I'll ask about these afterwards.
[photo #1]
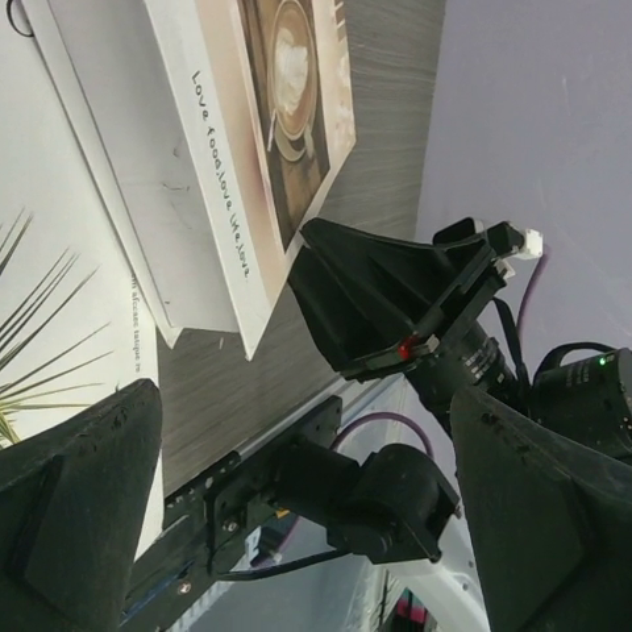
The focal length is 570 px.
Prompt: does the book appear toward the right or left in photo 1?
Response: left

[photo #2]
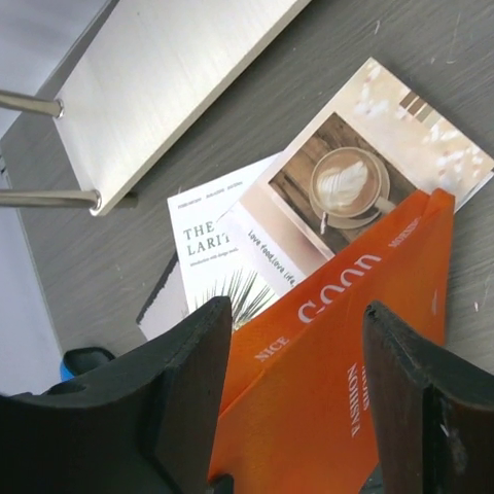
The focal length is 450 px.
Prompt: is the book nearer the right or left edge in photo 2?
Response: right

